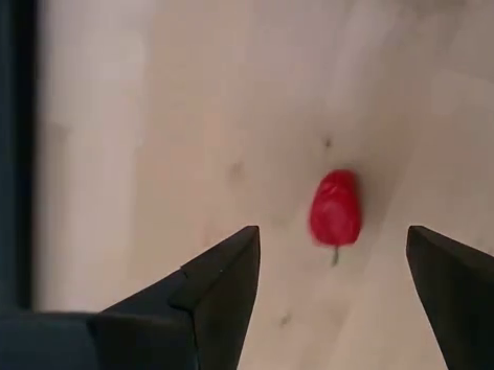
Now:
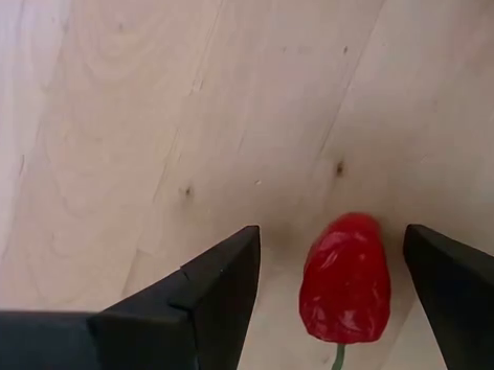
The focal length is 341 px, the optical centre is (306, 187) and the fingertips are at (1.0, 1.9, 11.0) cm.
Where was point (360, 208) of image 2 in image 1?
[343, 164]
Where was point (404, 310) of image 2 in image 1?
[381, 217]
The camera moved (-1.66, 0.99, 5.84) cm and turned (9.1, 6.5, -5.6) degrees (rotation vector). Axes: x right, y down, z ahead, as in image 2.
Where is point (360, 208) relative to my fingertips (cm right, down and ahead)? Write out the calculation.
In image 1: (343, 164)
Lens distortion: small
Corrected for the turn = (343, 164) rotated by (-9.1, -6.5, 5.6) degrees = (304, 220)
Parallax in x = 304 - 360 = -56 px
Pixels from centre = 304 - 306 = -2 px
Depth = (focal length × move right - pixels from centre × move ahead) / parallax = (341 × (-1.66) - (-2) × 5.84) / (-56) = (-566.06 - (-11.68)) / (-56) = -554.38 / (-56) = 9.9 cm
Right of the camera = (x - centre x) × depth / focal length = (360 - 306) × 9.9 / 341 = 1.6 cm
Down from the camera = (y - centre y) × depth / focal length = (208 - 187) × 9.9 / 341 = 0.6 cm
From the fingertips = (right, down, depth) - fingertips = (1.6, 0.6, 9.9) - (1.0, 1.9, 11.0) = (0.6, -1.3, -1.1) cm
Between the fingers? maybe
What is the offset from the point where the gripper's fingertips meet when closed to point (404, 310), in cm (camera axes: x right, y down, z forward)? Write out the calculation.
In image 1: (381, 217)
Lens distortion: small
Corrected for the turn = (381, 217) rotated by (-9.1, -6.5, 5.6) degrees = (337, 277)
Parallax in x = 337 - 404 = -67 px
Pixels from centre = 337 - 306 = 31 px
Depth = (focal length × move right - pixels from centre × move ahead) / parallax = (341 × (-1.66) - 31 × 5.84) / (-67) = (-566.06 - 181.04) / (-67) = -747.1 / (-67) = 11.2 cm
Right of the camera = (x - centre x) × depth / focal length = (404 - 306) × 11.2 / 341 = 3.2 cm
Down from the camera = (y - centre y) × depth / focal length = (310 - 187) × 11.2 / 341 = 4.0 cm
From the fingertips = (right, down, depth) - fingertips = (3.2, 4.0, 11.2) - (1.0, 1.9, 11.0) = (2.2, 2.1, 0.2) cm
Between the fingers? no
